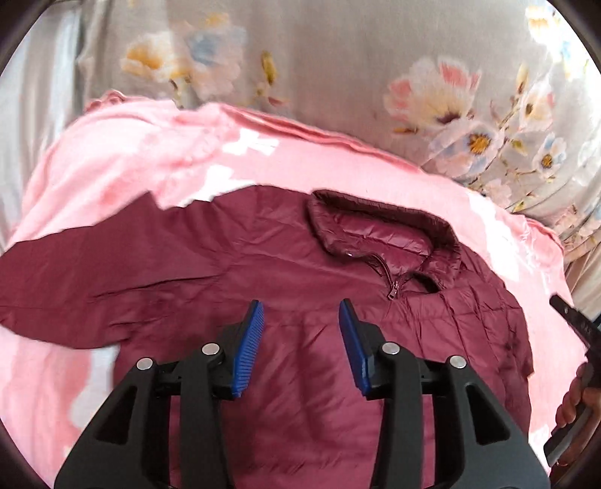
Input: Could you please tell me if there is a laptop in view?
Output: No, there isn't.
Input: Find the distance between the spot at pixel (332,210) and the camera. A rough figure will do. Reply in plain English.
Output: Looks like 32 cm.
Input: Distance, the spot at pixel (455,84) to the pink blanket located at (112,165)? A rough figure will do. Reply in plain English.
Output: It's about 59 cm.
Input: Please report the distance between the lens and the pink blanket located at (112,165). A rough figure will do. Reply in plain English.
Output: Its depth is about 25 cm.
Input: Along the viewing direction, how far away is the maroon puffer jacket located at (300,278)? A rough figure will do. Reply in plain English.
Output: 24 cm.
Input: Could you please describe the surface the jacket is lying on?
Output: It is lying on pink fabric with white patterned areas.
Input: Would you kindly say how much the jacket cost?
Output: I can't tell from the photo.
